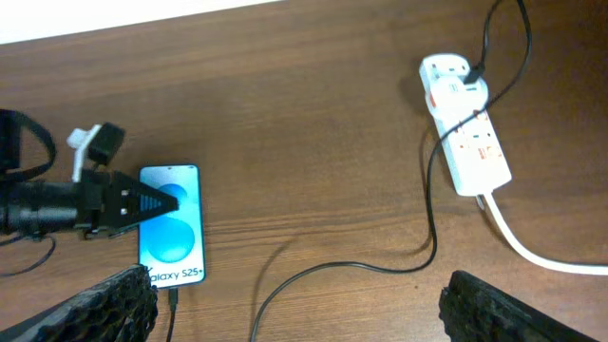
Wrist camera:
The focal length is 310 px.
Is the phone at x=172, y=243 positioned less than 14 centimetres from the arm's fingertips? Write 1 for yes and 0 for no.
0
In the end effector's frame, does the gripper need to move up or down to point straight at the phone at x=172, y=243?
down
